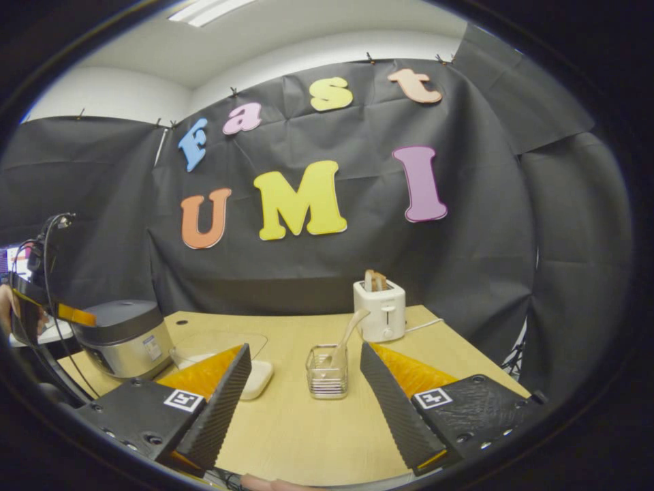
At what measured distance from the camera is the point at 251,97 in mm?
950

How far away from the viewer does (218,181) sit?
952 millimetres

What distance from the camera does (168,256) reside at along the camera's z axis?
92.9 centimetres

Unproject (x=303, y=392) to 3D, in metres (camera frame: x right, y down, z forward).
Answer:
(-0.040, 0.344, 0.357)

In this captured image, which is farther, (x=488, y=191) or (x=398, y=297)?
(x=488, y=191)

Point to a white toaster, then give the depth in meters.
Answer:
(381, 310), 0.554 meters

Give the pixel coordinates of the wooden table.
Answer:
[304,422]

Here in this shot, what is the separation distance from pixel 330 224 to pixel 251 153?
0.553m

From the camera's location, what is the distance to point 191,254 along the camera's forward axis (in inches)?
36.60

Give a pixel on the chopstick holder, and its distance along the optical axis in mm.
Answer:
[327,372], 325 mm

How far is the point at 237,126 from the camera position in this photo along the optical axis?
3.099 ft

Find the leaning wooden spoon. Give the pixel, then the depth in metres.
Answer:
(349, 329), 0.421 metres

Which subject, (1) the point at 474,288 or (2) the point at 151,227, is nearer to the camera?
(1) the point at 474,288

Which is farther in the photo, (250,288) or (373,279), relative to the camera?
(250,288)

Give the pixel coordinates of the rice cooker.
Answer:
(123, 337)

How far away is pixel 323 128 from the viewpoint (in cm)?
83.1

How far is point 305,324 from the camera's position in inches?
29.87

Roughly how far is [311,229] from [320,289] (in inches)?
10.48

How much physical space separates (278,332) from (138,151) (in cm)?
150.2

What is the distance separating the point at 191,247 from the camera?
0.932 m

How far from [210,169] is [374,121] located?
84.0cm

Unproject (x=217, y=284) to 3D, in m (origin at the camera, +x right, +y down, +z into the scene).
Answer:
(-0.502, 0.201, 0.908)
